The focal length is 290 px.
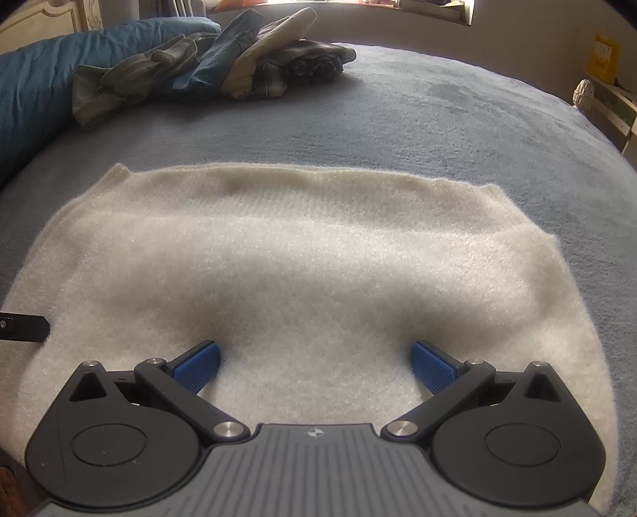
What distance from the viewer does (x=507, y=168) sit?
0.284 meters

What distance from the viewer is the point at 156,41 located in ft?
1.707

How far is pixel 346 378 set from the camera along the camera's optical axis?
13.1 centimetres

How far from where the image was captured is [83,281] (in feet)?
0.533

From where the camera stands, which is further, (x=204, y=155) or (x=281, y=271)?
(x=204, y=155)

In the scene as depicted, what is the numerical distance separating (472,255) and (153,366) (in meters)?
0.185

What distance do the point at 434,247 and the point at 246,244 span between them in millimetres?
119

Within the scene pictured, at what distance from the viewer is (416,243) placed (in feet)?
0.600

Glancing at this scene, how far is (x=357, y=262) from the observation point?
0.165m

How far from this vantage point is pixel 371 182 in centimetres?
21.8

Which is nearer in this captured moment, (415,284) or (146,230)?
(415,284)

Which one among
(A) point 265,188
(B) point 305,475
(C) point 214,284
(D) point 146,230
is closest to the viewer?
(B) point 305,475

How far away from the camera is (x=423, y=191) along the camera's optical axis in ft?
0.710

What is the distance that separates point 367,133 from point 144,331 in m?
0.299

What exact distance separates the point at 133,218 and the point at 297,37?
43.1 cm

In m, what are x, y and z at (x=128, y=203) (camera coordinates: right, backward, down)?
(-0.161, -0.216, -0.060)

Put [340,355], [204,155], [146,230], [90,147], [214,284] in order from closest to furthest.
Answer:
[340,355] < [214,284] < [146,230] < [204,155] < [90,147]

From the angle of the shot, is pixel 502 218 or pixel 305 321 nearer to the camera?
pixel 305 321

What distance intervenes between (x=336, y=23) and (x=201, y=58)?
113.5cm

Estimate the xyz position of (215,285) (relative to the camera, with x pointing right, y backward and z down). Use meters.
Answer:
(-0.055, -0.158, 0.007)

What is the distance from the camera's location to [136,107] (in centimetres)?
43.3

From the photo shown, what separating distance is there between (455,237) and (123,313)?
22.2 cm

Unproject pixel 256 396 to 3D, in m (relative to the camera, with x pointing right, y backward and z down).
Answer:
(-0.026, -0.125, 0.056)
